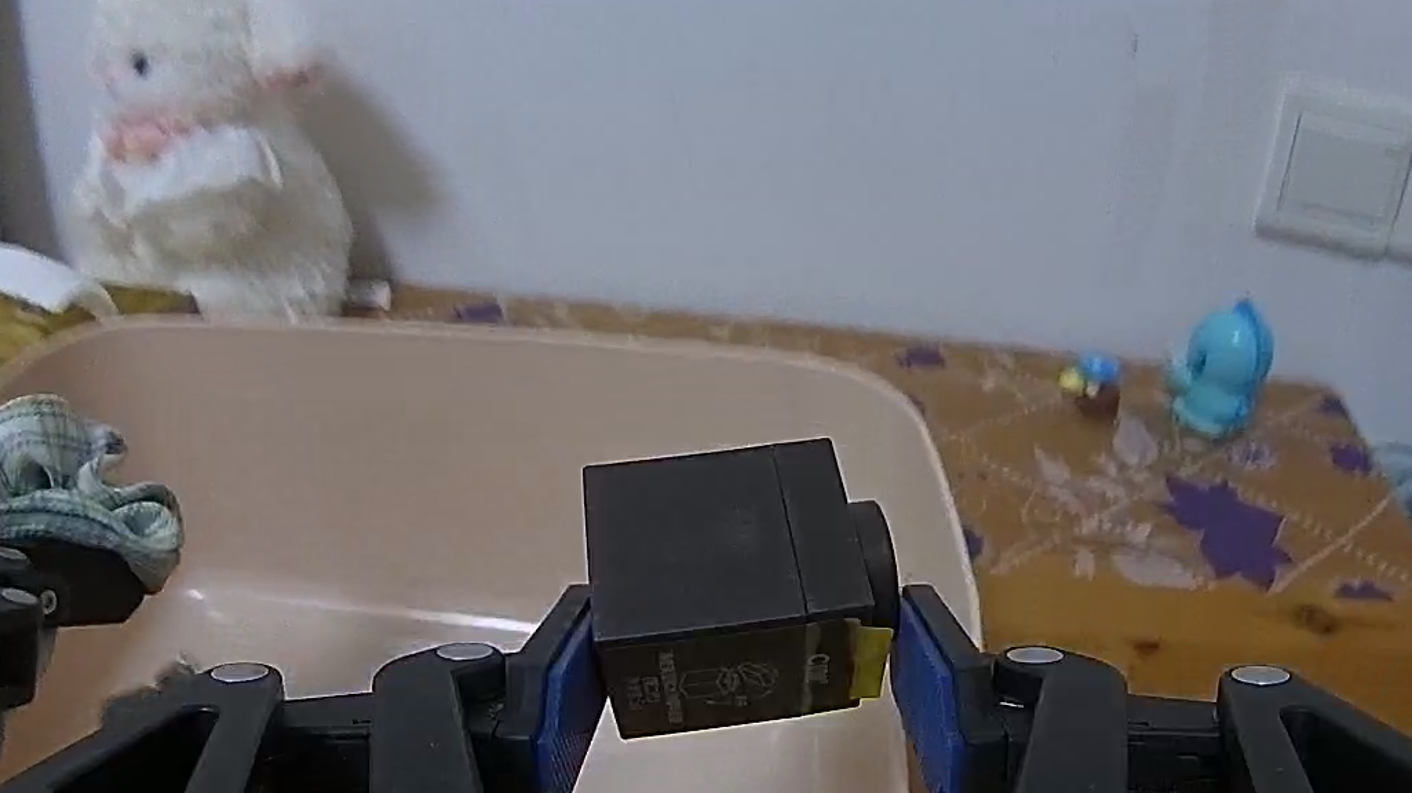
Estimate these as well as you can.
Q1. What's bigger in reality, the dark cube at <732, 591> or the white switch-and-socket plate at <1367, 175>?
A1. The white switch-and-socket plate

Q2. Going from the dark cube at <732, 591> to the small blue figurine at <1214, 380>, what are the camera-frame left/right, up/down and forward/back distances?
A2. Right by 9.5 in, up by 0.9 in, forward by 14.4 in

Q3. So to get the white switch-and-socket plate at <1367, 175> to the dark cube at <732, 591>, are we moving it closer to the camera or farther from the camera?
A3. Closer

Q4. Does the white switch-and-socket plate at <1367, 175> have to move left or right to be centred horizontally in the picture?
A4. Left

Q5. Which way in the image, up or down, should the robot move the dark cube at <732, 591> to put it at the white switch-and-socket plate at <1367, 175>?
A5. Up

